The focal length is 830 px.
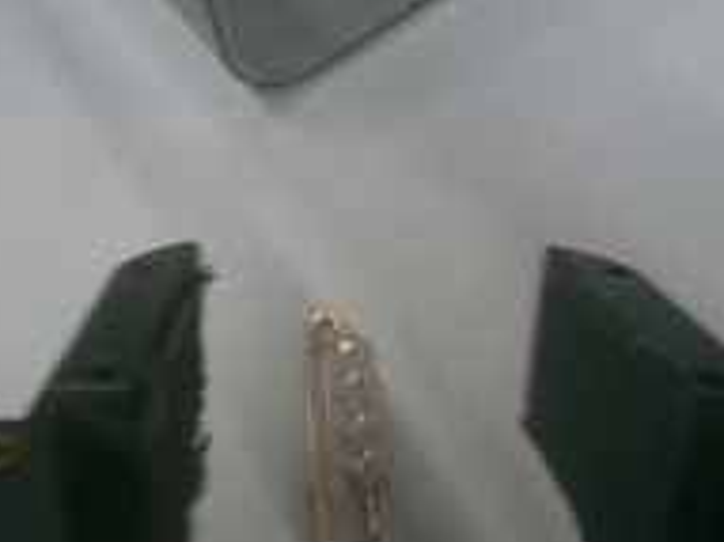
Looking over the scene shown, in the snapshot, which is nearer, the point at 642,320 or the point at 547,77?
the point at 642,320

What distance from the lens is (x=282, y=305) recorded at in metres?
0.139

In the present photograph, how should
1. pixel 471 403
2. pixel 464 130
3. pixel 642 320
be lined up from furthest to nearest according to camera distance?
pixel 464 130, pixel 471 403, pixel 642 320

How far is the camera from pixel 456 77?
158 mm

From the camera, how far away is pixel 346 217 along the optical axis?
14.6 centimetres

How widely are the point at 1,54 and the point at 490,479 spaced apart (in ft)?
0.434

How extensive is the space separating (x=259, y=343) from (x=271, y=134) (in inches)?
1.67

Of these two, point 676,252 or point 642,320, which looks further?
point 676,252

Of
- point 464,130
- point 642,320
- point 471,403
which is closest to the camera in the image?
point 642,320

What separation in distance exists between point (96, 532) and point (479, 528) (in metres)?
0.067

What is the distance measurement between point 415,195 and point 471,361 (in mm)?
32

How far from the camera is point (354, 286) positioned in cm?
14.0

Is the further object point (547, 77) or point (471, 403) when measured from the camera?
point (547, 77)

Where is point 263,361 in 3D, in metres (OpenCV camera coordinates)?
(-0.016, 0.015, 0.135)

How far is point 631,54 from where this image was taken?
0.158 meters

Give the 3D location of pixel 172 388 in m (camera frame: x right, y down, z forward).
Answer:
(-0.018, 0.011, 0.077)

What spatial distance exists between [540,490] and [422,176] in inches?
2.26

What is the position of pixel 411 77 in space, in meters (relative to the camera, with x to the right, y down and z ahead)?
(0.009, -0.037, 0.159)

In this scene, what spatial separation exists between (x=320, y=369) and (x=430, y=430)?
0.78 inches

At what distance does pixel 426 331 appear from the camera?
0.135m

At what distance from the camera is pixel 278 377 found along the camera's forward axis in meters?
0.134

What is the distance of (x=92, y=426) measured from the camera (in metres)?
0.069

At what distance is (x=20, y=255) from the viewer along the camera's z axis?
0.147m
